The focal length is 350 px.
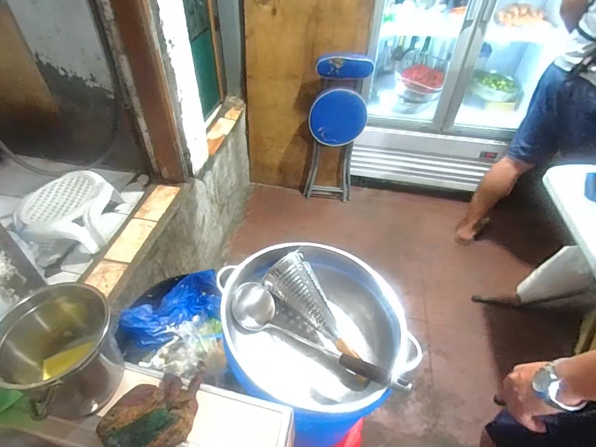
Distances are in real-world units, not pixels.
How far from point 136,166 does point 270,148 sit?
82.9 cm

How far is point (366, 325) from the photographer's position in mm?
739

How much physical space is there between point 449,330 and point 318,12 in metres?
1.530

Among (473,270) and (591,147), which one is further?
(473,270)

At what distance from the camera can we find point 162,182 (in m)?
1.403

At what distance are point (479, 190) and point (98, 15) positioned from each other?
5.530 ft

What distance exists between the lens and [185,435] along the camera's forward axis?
19.42 inches

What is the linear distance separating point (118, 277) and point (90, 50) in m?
0.793

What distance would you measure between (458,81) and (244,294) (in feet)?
5.212

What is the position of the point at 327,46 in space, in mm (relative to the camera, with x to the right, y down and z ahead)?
(134, -849, 1715)

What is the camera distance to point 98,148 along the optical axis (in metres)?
1.420

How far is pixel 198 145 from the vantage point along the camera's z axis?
1.420 meters

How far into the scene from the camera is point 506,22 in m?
1.769

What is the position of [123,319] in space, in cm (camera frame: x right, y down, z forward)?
(-48.1, 26.4, 92.6)

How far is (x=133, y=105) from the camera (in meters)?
1.190

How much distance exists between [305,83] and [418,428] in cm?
159.9

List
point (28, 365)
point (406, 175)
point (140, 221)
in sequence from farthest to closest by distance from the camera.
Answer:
point (406, 175) > point (140, 221) > point (28, 365)

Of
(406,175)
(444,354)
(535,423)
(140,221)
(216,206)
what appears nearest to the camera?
(535,423)

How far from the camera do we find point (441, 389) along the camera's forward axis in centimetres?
141.8

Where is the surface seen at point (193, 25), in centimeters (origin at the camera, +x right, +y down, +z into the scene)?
(-48.5, -90.9, 157.6)

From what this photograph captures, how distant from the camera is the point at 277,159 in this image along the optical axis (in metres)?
2.159

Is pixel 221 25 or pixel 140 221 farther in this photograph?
pixel 221 25

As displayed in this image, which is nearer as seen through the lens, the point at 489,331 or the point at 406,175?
the point at 489,331
